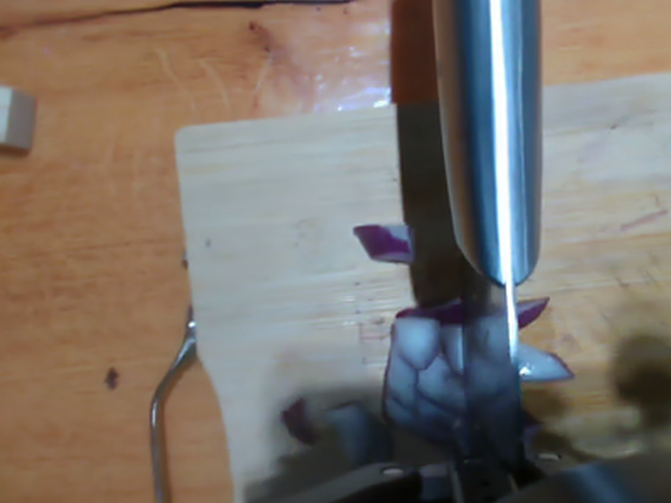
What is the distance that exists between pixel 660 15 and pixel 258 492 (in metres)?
0.221

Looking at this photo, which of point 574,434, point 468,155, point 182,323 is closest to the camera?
point 468,155

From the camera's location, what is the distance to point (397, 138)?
26.1cm

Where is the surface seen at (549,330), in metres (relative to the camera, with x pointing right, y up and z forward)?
(0.073, -0.027, 0.256)

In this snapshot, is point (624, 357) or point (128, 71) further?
point (128, 71)

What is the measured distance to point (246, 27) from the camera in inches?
11.02

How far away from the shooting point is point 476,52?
0.171 m

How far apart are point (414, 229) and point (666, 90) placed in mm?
99

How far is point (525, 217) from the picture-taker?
0.176 meters

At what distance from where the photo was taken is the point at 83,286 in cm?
27.7

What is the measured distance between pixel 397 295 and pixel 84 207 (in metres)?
0.118

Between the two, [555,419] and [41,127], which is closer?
[555,419]

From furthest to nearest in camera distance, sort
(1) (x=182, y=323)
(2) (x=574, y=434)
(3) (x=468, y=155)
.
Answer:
1. (1) (x=182, y=323)
2. (2) (x=574, y=434)
3. (3) (x=468, y=155)

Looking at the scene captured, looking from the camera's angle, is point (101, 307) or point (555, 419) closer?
point (555, 419)

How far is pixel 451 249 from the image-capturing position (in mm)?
258

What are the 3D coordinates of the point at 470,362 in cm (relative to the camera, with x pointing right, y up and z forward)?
(4.0, -3.3, 22.6)

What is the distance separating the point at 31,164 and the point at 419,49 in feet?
0.481

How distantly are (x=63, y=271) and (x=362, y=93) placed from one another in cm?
12.6

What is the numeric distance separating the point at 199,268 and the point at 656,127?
0.536 ft

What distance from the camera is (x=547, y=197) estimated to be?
0.258 m

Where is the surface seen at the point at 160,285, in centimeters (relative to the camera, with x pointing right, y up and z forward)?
(-6.3, -1.2, 27.7)

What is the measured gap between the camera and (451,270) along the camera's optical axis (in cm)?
25.8

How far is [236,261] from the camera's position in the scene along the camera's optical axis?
25.9cm
